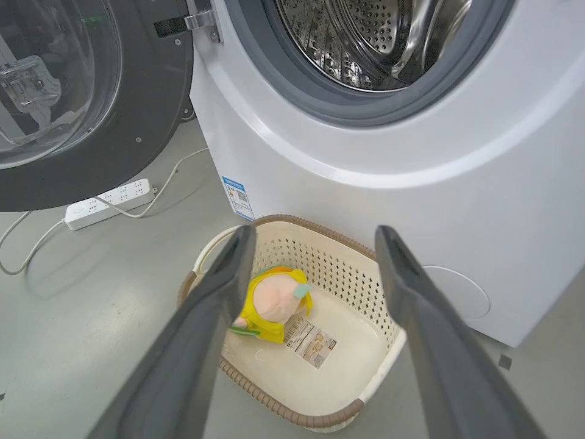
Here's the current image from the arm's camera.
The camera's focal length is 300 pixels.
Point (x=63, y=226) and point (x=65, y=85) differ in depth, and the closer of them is point (x=65, y=85).
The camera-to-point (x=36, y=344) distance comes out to 59 cm.
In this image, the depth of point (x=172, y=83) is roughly 43 cm.
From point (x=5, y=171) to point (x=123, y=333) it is 34 cm.
